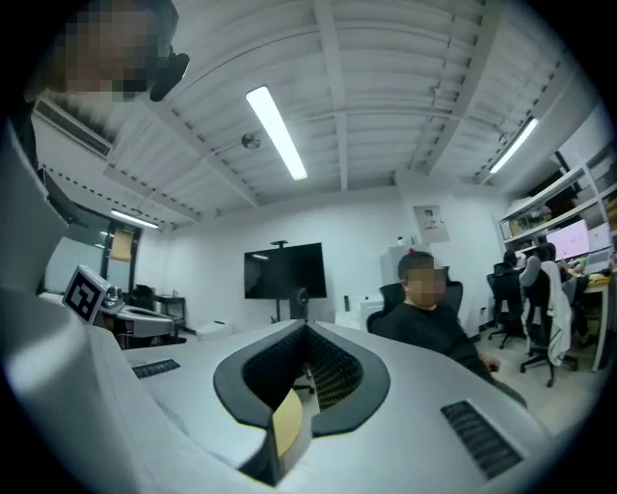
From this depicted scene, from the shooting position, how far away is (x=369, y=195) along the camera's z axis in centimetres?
288.6

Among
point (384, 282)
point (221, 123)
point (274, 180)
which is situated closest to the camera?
point (221, 123)

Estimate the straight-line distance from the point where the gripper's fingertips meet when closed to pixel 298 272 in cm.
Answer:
215.7

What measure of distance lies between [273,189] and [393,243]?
2.826 m

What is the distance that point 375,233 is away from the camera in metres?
2.642

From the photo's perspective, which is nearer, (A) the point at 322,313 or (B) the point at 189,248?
(A) the point at 322,313

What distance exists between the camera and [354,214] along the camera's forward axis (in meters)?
2.843

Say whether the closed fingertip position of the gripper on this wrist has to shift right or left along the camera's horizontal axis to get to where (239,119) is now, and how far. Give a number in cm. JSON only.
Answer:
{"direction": "left", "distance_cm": 88.7}

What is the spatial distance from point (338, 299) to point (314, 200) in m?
2.132

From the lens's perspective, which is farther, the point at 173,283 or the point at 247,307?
the point at 173,283

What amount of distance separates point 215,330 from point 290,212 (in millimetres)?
2838

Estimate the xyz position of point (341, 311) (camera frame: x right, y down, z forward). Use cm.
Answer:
(68.6, 114.8, 236.0)

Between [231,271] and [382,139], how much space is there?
4037 mm

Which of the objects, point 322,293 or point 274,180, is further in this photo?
point 274,180

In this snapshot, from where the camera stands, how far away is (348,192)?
3009 millimetres

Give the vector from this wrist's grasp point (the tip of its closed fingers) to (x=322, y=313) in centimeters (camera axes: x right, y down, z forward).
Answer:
(36.9, 117.6, 237.5)

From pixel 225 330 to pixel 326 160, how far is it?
3.841 meters

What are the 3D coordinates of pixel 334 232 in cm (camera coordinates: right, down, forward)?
(62.8, -27.3, 284.2)

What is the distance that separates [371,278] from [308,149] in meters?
2.567

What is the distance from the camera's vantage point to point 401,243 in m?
1.951

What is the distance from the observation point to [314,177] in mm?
2922

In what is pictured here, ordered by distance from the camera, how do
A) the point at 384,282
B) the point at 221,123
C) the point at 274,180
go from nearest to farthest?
the point at 221,123 < the point at 384,282 < the point at 274,180

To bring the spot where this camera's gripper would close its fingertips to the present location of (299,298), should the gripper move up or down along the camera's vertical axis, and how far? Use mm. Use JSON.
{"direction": "down", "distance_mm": 519}

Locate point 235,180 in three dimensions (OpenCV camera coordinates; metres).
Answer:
(-1.316, -1.277, 2.565)

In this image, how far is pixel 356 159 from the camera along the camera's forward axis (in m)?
2.506

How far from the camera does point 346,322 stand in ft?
5.089

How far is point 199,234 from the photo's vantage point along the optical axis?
12.079 ft
